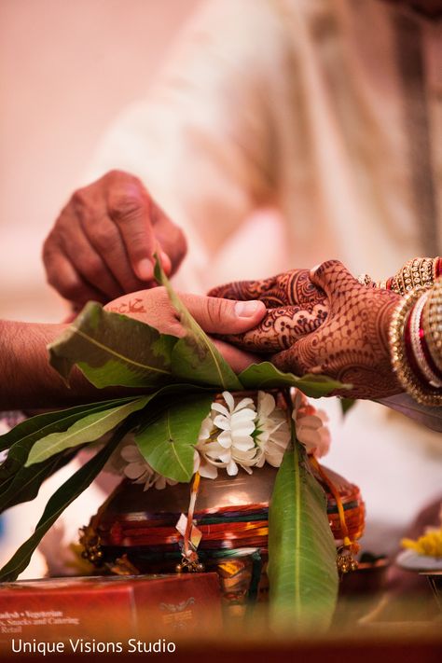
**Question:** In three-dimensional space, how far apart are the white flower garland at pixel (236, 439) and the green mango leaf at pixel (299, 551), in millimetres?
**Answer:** ~86 millimetres.

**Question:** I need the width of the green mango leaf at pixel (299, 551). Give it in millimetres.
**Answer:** ~35 millimetres.

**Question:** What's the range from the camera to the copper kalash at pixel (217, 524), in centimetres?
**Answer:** ~65.2 centimetres.

